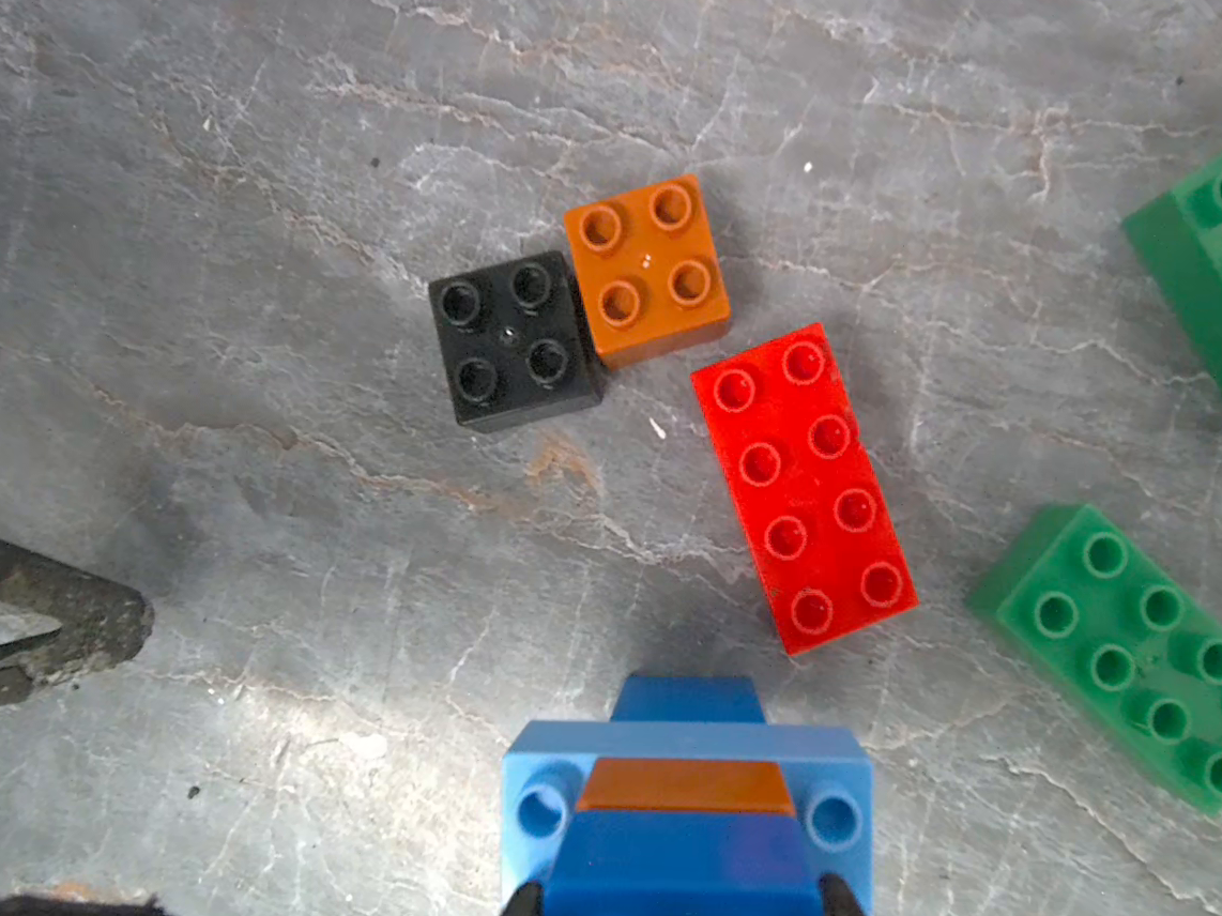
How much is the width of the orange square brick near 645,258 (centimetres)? Approx. 3.1 cm.
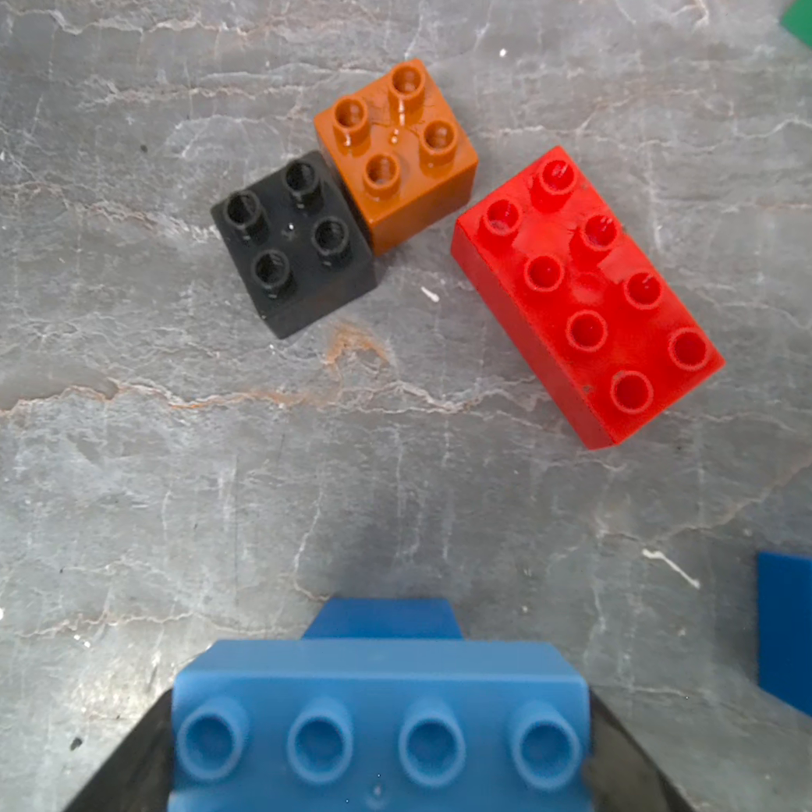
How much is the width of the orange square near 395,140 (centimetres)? Approx. 3.0 cm.
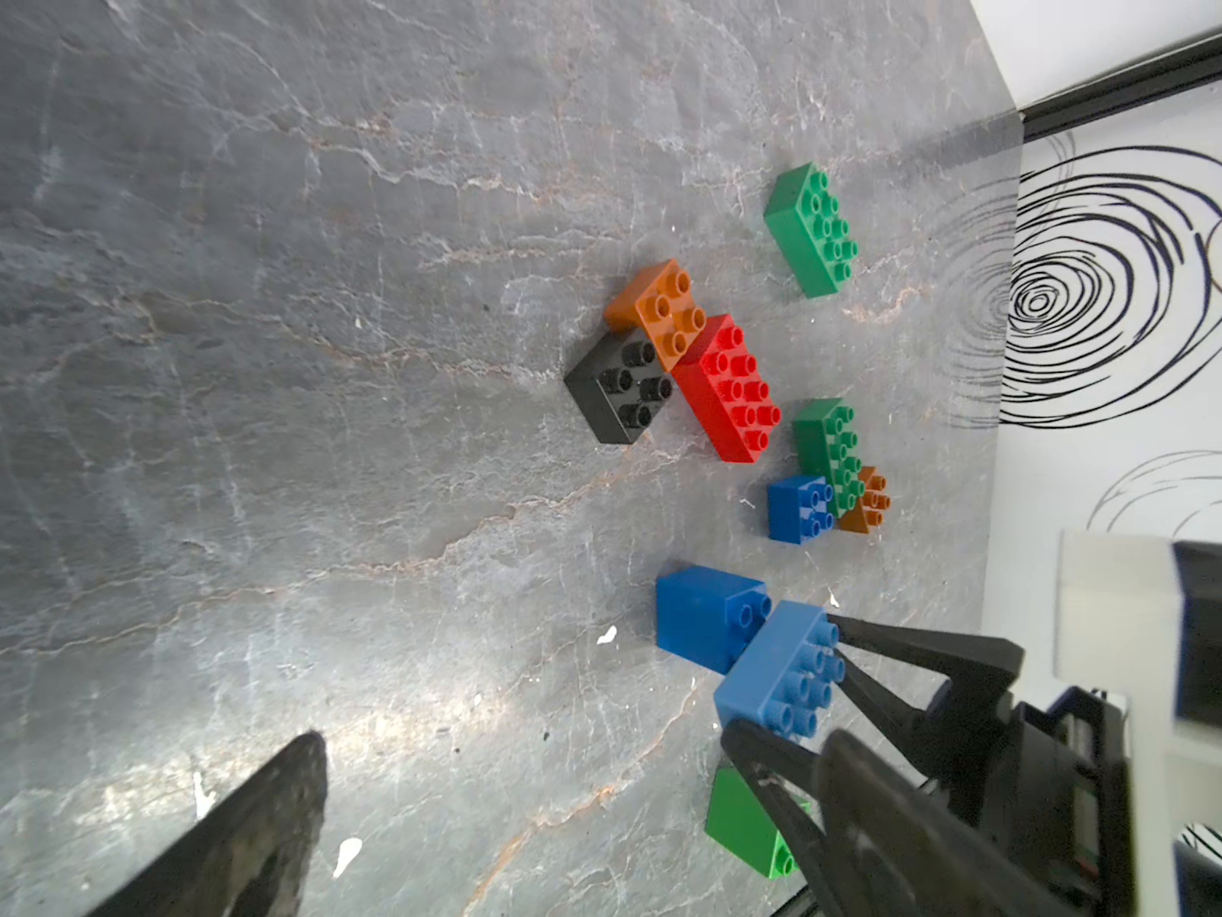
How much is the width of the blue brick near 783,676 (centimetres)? Approx. 3.8 cm.
